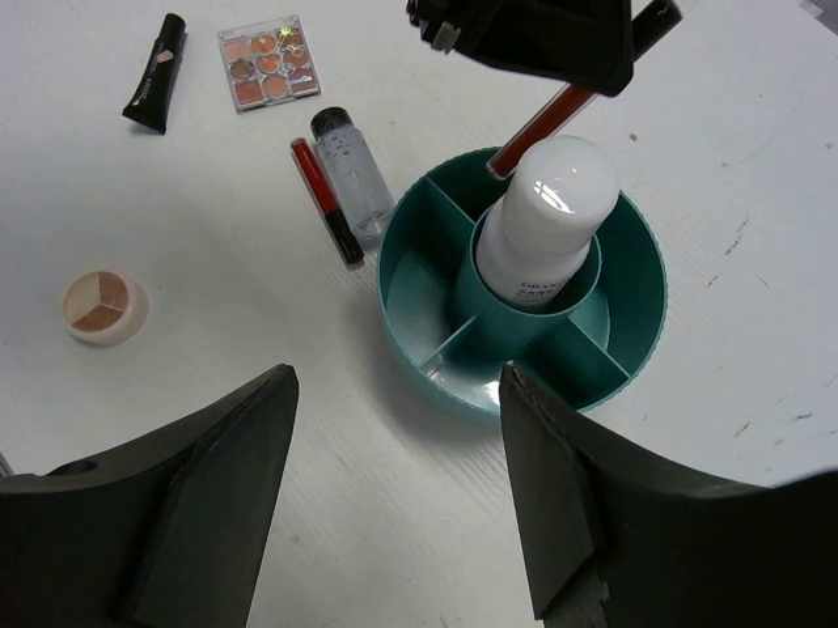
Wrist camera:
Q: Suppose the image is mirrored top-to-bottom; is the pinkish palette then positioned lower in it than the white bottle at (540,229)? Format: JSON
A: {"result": "yes"}
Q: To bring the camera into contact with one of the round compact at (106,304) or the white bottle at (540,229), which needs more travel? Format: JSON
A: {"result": "the round compact"}
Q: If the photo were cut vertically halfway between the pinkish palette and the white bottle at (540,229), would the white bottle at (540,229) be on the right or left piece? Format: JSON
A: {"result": "right"}
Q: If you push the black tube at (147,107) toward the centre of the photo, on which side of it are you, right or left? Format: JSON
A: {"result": "left"}
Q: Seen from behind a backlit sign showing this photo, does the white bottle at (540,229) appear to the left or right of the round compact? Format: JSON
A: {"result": "left"}
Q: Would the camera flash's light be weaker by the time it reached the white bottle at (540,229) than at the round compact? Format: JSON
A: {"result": "no"}
